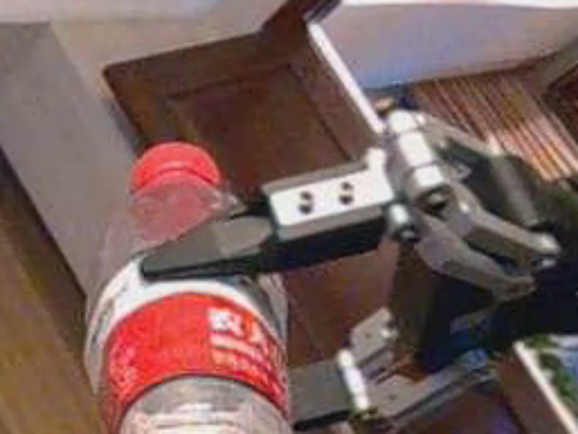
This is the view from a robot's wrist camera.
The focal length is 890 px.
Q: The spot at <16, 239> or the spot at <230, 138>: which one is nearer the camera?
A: the spot at <230, 138>
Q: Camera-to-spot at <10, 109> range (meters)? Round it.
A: 2.5 metres
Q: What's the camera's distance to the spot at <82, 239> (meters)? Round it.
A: 2.5 metres
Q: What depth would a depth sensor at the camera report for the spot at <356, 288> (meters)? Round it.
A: 2.3 metres
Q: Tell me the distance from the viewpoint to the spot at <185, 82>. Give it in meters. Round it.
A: 2.3 metres
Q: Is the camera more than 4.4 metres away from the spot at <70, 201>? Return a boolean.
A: false
